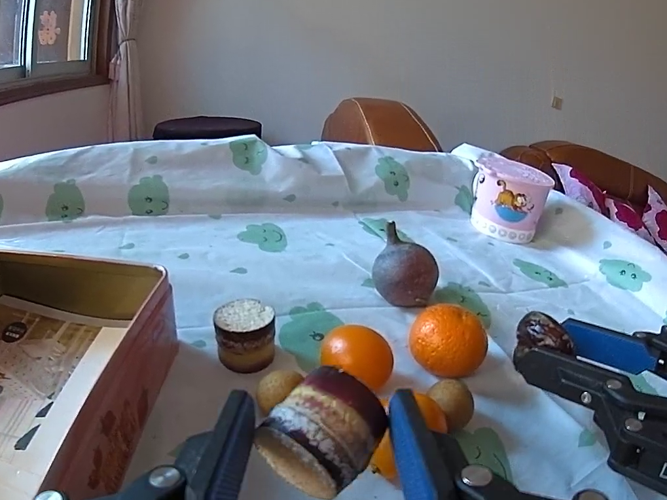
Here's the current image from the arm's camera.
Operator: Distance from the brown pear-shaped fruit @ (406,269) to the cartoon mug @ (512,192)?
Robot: 23.9 cm
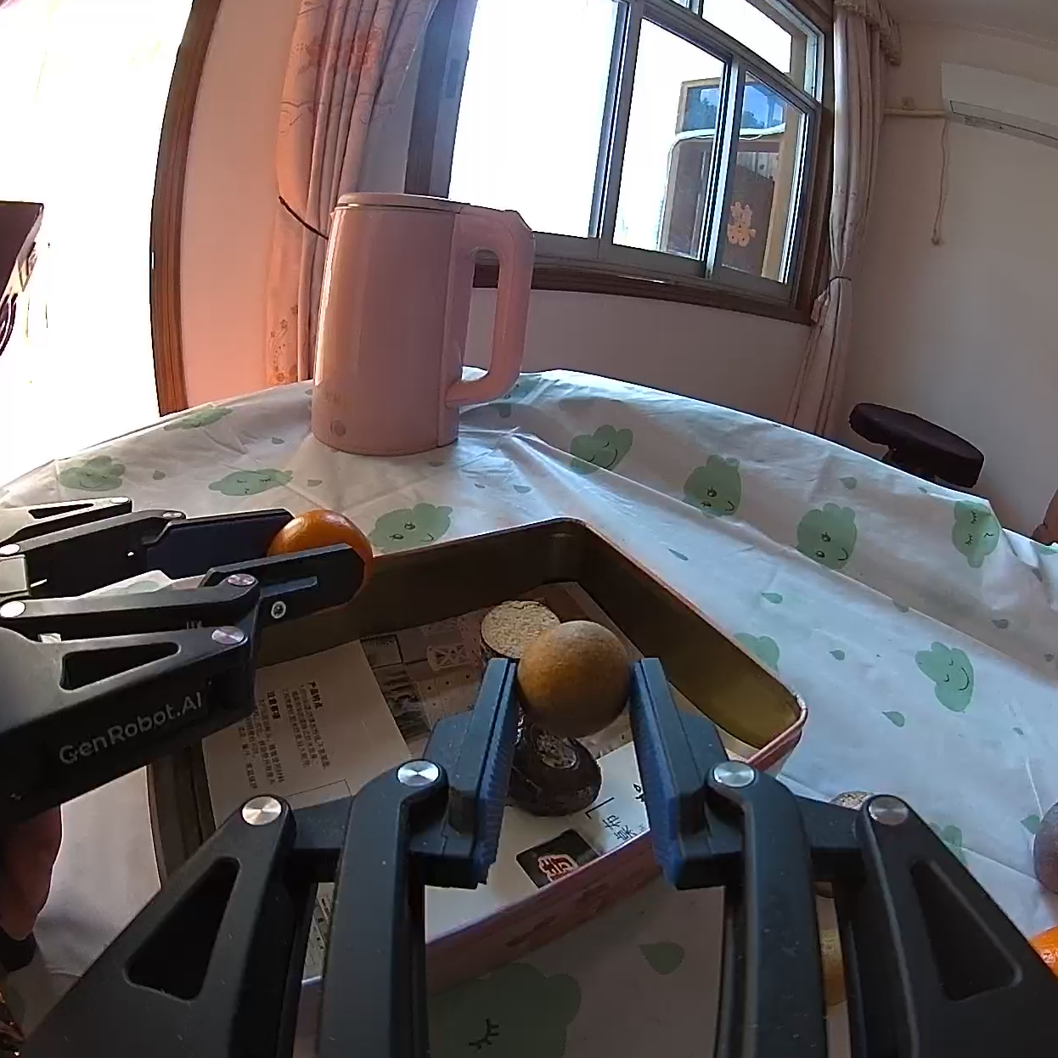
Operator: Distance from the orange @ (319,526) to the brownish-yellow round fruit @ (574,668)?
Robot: 10.0 cm
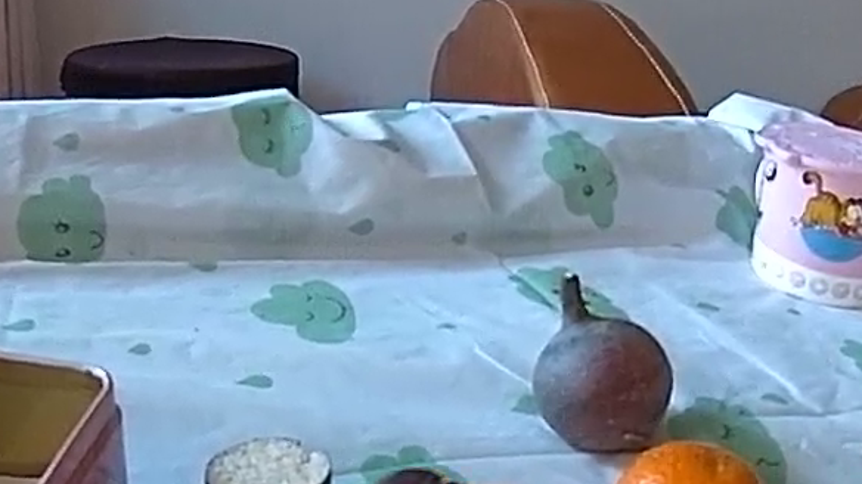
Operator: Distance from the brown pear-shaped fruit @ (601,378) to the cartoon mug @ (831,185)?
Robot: 23.9 cm
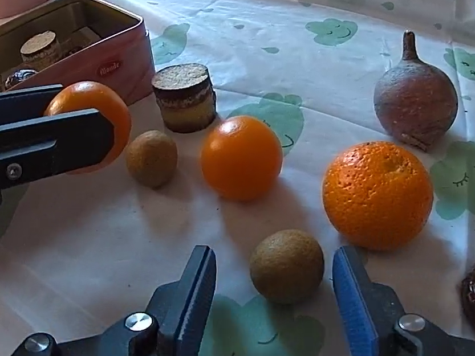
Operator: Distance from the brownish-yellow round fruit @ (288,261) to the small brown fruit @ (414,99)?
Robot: 10.9 cm
